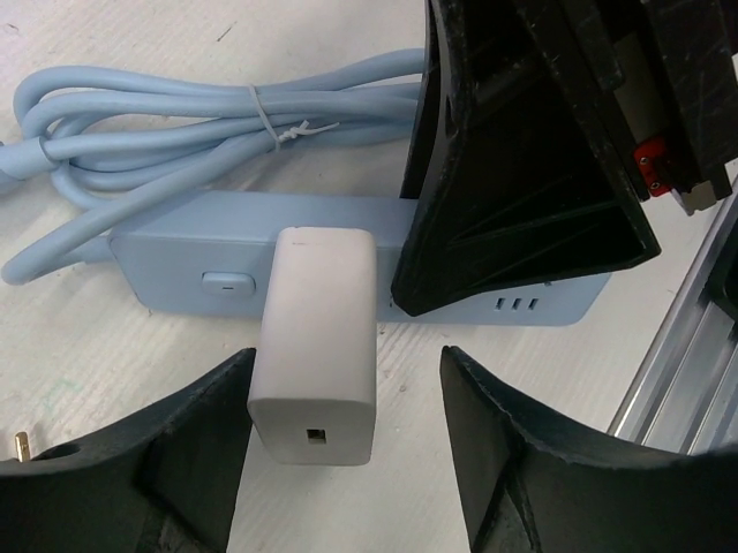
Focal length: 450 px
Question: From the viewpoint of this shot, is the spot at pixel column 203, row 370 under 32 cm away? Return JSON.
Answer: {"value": true}

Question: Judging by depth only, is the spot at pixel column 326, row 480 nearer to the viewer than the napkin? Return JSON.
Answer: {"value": null}

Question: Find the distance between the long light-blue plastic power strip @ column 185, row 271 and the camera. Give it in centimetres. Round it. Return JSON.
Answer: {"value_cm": 16}

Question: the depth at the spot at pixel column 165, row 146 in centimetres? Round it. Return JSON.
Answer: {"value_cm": 17}

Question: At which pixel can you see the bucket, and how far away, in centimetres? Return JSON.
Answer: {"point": null, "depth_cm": null}

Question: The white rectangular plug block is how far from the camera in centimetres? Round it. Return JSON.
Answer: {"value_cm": 12}

